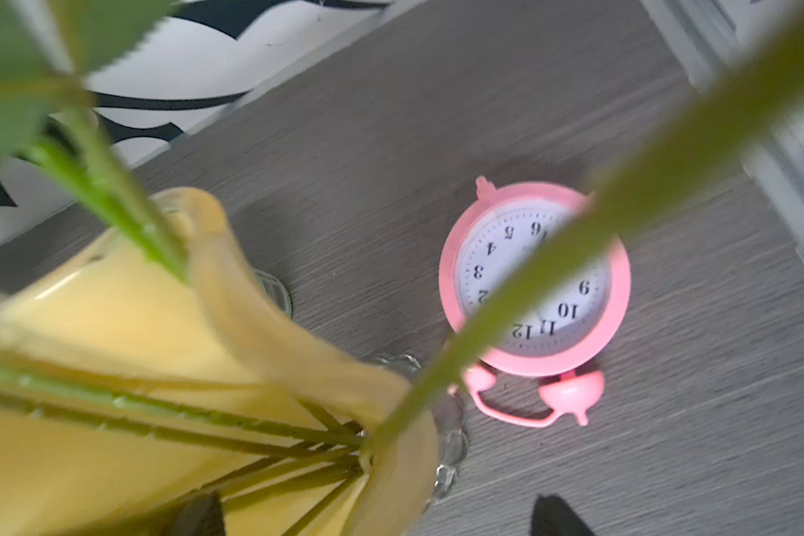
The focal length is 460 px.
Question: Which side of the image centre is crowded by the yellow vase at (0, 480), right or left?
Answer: left

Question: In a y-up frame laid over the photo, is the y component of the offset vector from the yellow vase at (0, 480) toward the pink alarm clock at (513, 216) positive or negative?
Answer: positive

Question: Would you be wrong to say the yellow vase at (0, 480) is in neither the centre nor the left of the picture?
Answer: yes

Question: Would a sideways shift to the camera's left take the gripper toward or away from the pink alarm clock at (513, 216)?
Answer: away from

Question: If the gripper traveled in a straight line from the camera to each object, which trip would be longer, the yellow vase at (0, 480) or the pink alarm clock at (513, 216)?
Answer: the pink alarm clock

